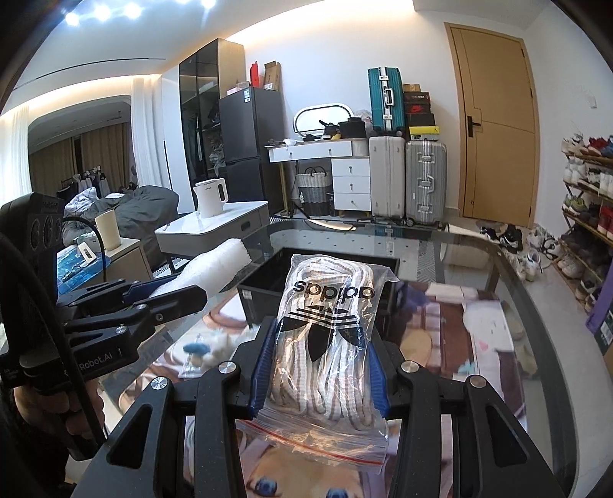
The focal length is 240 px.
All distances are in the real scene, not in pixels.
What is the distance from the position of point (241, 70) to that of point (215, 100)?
0.51 m

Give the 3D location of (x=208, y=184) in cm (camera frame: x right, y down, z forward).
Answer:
(-65.4, -48.5, 123.4)

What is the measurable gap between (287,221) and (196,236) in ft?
1.94

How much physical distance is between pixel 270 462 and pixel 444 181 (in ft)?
6.48

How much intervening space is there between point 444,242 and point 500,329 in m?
0.34

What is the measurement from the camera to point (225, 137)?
216.5 cm

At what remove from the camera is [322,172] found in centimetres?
207.9

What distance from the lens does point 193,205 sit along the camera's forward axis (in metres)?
2.86

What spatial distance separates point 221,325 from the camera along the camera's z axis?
1.026 ft

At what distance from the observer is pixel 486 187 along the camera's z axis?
1.82 meters

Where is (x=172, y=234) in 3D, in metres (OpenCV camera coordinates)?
(-0.830, -0.178, 1.148)

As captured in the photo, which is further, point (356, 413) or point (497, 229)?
point (497, 229)

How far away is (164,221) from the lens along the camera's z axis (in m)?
1.58

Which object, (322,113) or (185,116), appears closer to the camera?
(322,113)

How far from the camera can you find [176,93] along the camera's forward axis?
209.9 centimetres

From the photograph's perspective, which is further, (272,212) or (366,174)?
(272,212)

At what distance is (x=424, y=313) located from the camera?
305mm

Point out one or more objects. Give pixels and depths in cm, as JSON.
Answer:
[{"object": "table", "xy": [479, 268], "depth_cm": 40.3}, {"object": "foam", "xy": [215, 264], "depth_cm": 16.6}]
